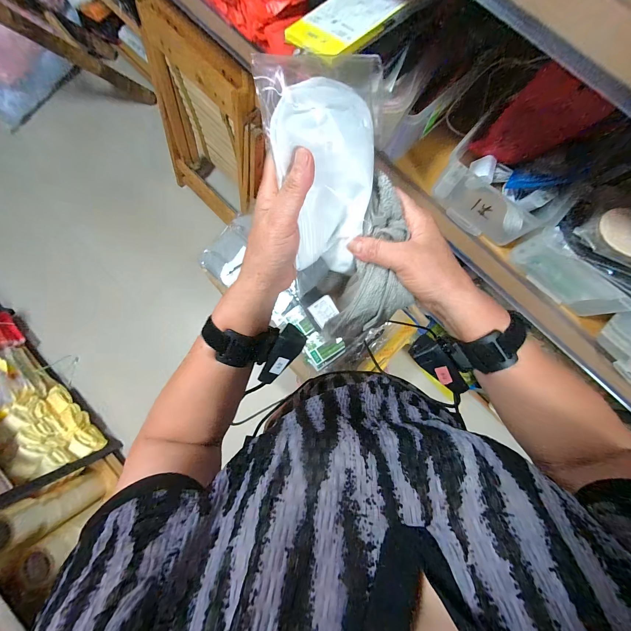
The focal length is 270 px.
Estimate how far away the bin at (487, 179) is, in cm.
48.3
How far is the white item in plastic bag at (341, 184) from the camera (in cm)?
23.6
